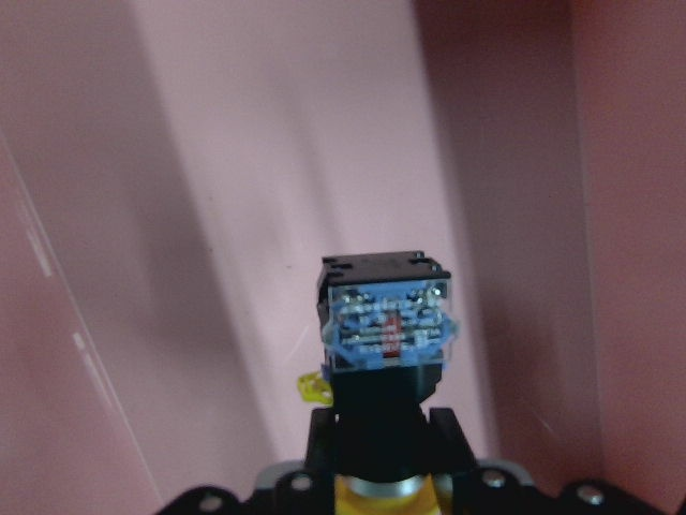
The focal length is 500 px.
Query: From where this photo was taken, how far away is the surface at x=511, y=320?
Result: 22.9 centimeters, roughly.
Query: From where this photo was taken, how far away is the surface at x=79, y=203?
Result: 18.9 centimeters, roughly.
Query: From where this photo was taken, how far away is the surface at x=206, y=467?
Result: 23.0 centimeters, roughly.
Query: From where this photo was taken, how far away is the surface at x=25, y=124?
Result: 17.9 centimeters, roughly.
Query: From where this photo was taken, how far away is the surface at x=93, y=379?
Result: 21.0 centimeters, roughly.
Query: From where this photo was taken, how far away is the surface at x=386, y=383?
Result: 12.5 centimeters, roughly.
